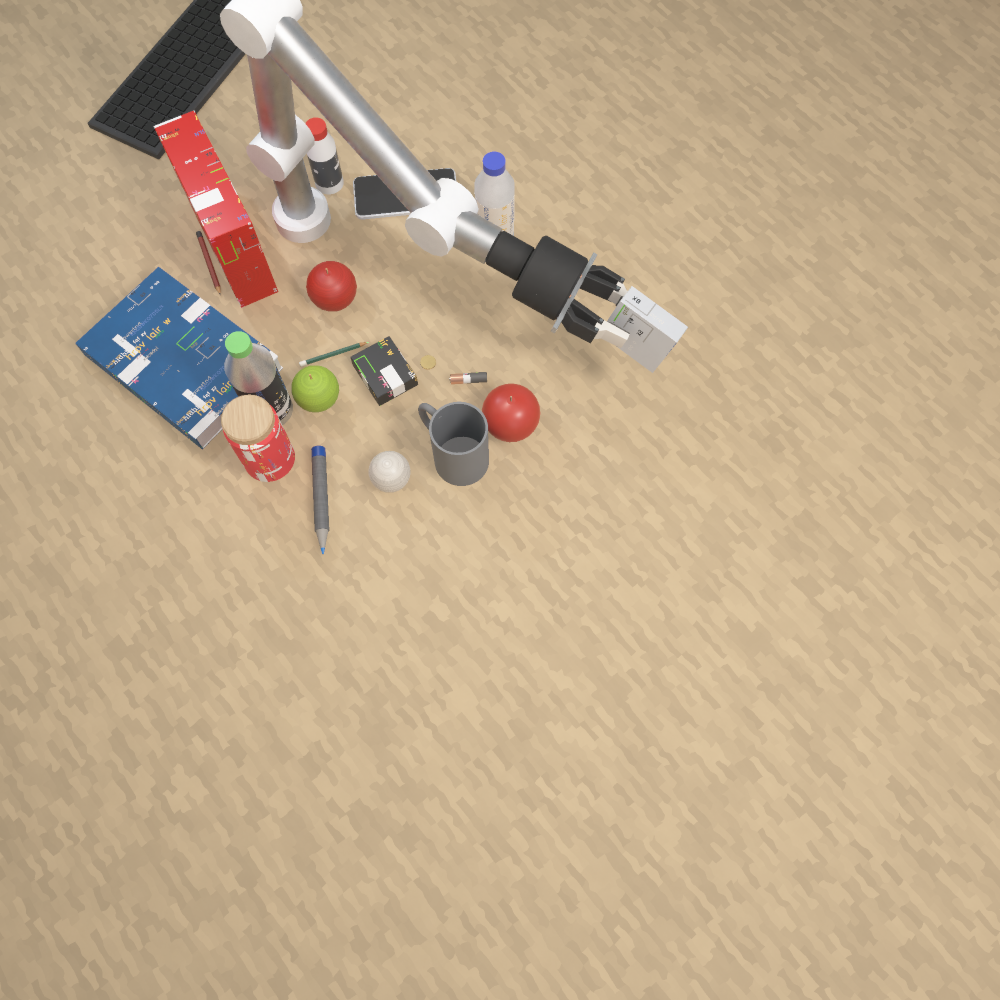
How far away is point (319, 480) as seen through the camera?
1.28 meters

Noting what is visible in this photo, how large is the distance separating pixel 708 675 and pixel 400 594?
395 millimetres

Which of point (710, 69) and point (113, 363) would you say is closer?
point (113, 363)

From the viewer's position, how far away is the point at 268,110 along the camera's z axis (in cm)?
119.9

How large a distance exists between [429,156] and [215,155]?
0.34m

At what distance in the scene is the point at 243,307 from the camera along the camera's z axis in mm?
1399

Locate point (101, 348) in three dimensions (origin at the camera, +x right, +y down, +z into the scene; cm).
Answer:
(-54.2, -20.6, 133.8)

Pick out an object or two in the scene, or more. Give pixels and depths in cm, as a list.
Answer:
- mug [458, 436]: 131.8 cm
- battery [468, 378]: 134.1 cm

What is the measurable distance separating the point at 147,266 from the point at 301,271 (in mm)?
224

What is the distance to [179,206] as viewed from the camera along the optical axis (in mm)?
1462

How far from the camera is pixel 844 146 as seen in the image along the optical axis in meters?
1.50

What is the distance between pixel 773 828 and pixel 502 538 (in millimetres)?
474

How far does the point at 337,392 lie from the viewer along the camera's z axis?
1.31 meters

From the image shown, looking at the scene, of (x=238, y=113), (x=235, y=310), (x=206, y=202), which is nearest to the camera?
(x=206, y=202)

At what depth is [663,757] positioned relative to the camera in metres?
1.17

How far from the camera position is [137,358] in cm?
133.2

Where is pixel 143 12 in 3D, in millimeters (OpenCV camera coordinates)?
(-580, -794, 1602)

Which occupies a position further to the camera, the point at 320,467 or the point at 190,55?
the point at 190,55
